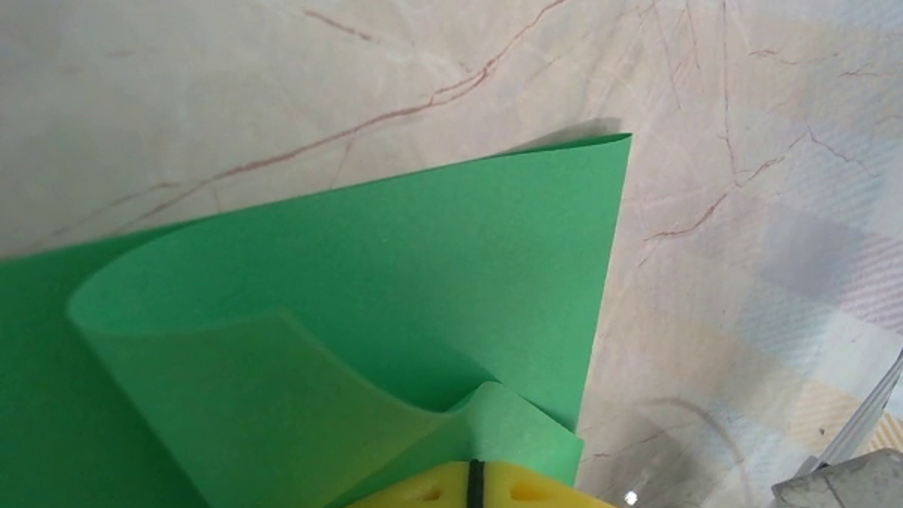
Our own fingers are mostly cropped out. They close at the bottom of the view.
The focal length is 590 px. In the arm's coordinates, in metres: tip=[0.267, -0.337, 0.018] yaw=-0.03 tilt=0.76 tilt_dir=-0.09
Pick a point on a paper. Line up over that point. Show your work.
Paper: pixel (323, 347)
Going straight down, the gripper lands at: (462, 487)
Gap right in the image ≈ -0.020 m
Gap up in the image ≈ 0.037 m
Image right, in the arm's axes = (cos(yaw), sin(yaw)) = (cos(-0.03), sin(-0.03)) = (1.000, -0.030)
Image up, in the arm's axes = (-sin(yaw), cos(yaw)) = (0.030, 1.000)
Move = gap right × image right + gap up × image up = -0.020 × (1.000, -0.030) + 0.037 × (0.030, 1.000) = (-0.019, 0.038) m
New position = tip + move = (0.267, -0.337) + (-0.019, 0.038) = (0.248, -0.299) m
Length of the move = √((-0.019)² + 0.038²) = 0.042 m
Already lined up (within 0.02 m)? 0.042 ≥ 0.02, so no
